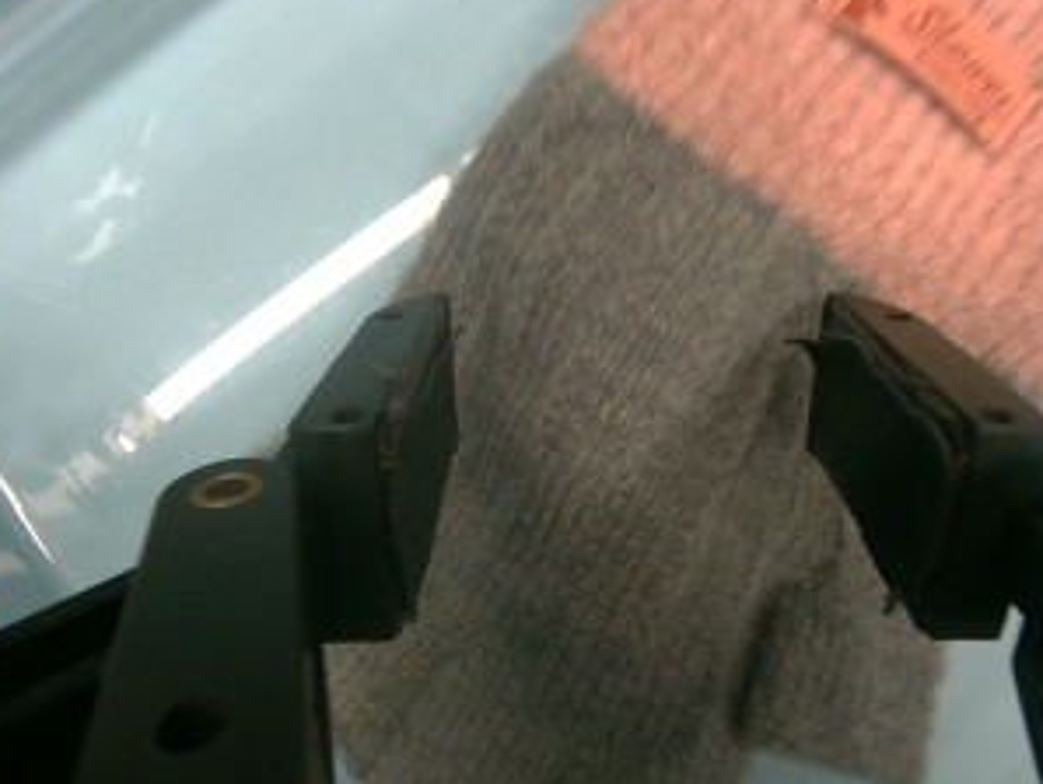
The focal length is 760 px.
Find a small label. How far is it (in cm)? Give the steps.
Position in the image: (876, 1)
Edges: (909, 72), (961, 6)
Apparent size = √((961 - 909)² + (72 - 6)²) = 84 px
Actual size ≈ 1.2 cm
Depth = focal length · actual size / apparent size = 760 · 1.2 / 84 = 10.9 cm
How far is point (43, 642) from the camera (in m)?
0.066
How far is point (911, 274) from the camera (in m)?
0.111
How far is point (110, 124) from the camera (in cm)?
13.5
